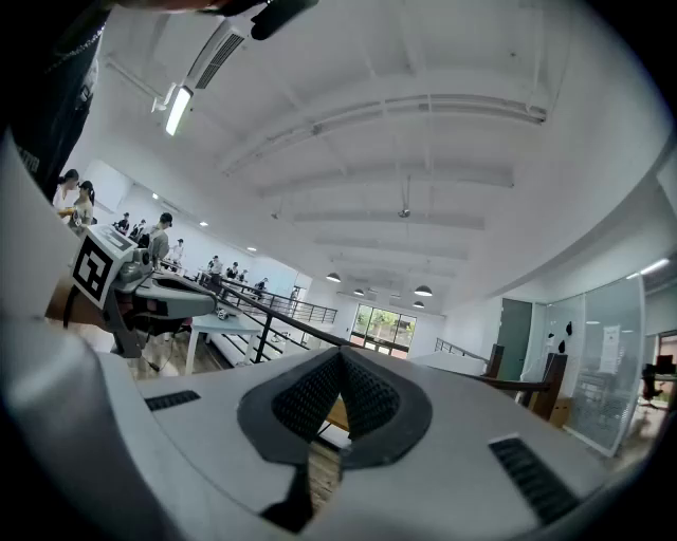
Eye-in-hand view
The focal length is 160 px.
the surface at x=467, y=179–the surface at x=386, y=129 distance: 4.9 ft
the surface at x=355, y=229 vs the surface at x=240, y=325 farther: The surface at x=355, y=229
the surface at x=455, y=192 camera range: 8.2 ft
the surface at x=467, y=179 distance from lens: 6.4 ft
